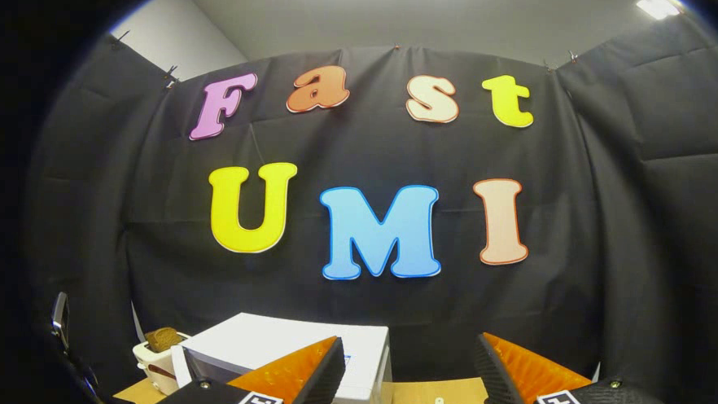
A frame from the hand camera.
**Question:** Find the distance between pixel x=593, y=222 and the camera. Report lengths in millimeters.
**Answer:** The camera is 548mm from pixel x=593, y=222.

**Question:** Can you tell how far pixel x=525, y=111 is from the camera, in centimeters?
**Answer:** Approximately 74cm.

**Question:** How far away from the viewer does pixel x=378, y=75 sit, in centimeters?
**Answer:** Looks like 84cm.

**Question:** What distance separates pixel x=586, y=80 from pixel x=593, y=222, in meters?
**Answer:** About 0.60m apart.

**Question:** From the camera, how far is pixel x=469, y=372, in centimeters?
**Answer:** It's about 57cm away.

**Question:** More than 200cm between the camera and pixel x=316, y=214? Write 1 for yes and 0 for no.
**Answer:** 0

